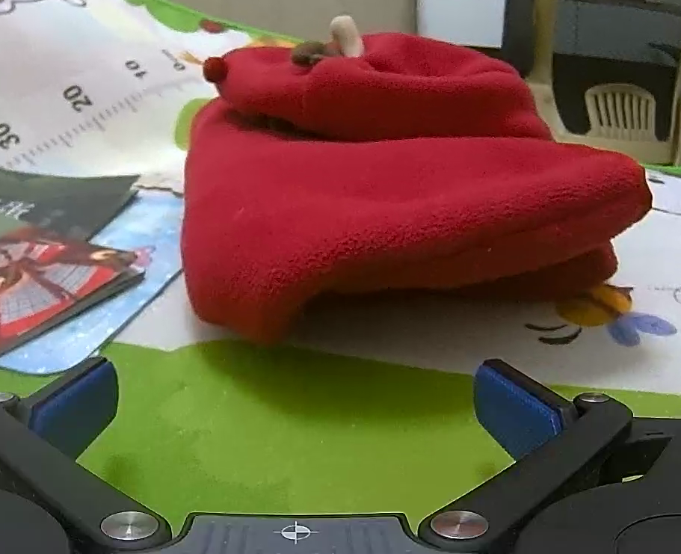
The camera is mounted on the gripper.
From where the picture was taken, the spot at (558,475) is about 74 mm away.
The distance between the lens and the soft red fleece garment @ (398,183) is 220 mm.
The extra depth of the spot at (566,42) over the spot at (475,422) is 898 mm.
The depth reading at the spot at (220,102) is 380 mm.
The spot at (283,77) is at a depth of 311 mm.
